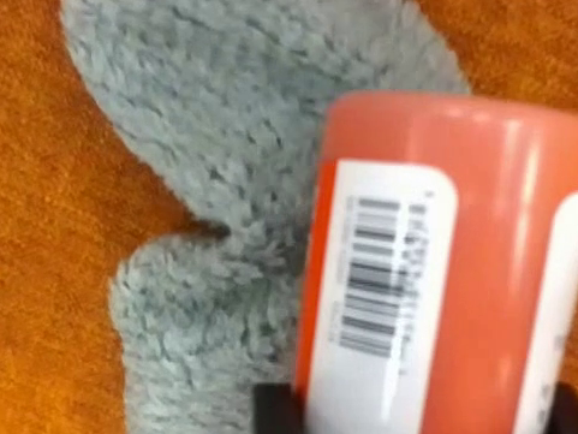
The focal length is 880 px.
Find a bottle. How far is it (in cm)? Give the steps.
Position in the image: (450, 319)
Edges: (300, 337), (558, 378)
Apparent size = √((558 - 300)² + (378 - 337)²) = 261 px
Real size ≈ 4.3 cm
Depth = focal length · real size / apparent size = 880 · 4.3 / 261 = 14.5 cm
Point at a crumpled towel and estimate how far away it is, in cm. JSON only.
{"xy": [233, 77], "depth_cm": 19.8}
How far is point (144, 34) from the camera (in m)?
0.194
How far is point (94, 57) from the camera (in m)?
0.201
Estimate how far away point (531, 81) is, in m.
0.261
